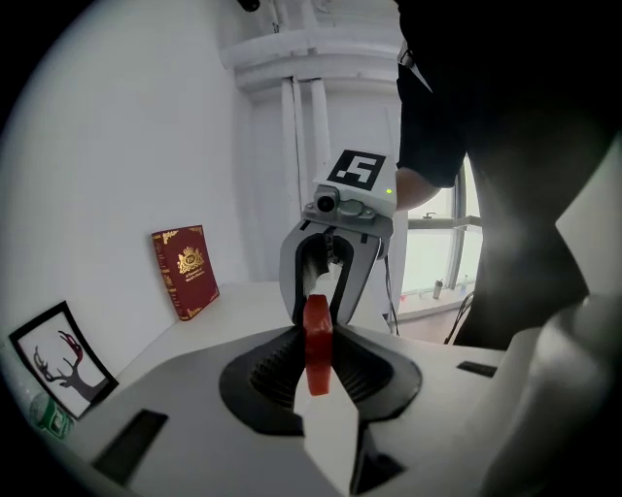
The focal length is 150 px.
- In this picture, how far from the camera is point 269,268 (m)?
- ~1.158 meters
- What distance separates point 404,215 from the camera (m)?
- ~1.032 meters
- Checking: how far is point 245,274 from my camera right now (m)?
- ~0.800 meters
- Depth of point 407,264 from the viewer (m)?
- ~1.480 meters
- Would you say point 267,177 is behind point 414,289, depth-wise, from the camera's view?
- no
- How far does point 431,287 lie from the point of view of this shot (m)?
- ~1.561 meters
